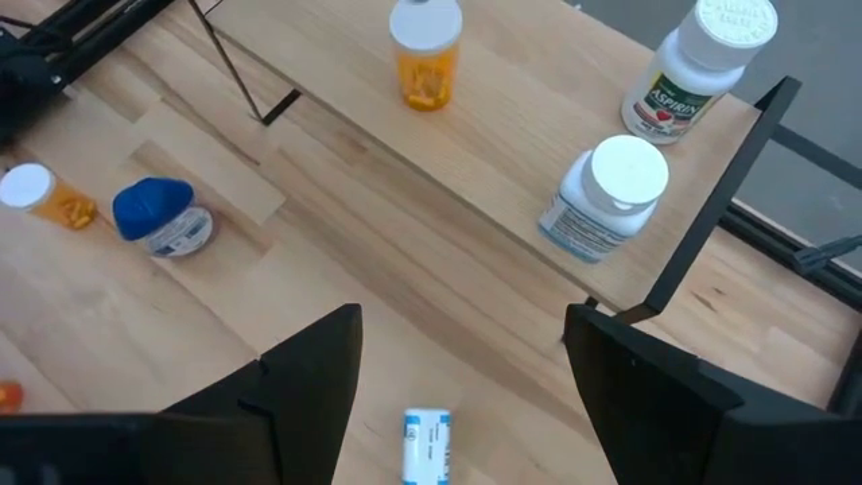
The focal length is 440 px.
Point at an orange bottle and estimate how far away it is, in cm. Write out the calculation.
Pixel: (426, 20)
Edge pixels: (396, 55), (457, 55)
Apparent size = 457 − 396 = 61 px
True size ≈ 3.8 cm
Depth = focal length × true size ÷ apparent size = 440 × 3.8 ÷ 61 = 27.4 cm
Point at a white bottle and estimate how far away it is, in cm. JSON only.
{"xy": [729, 27], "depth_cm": 23.3}
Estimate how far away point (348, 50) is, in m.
0.347
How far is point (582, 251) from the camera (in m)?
0.279
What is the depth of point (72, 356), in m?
0.412
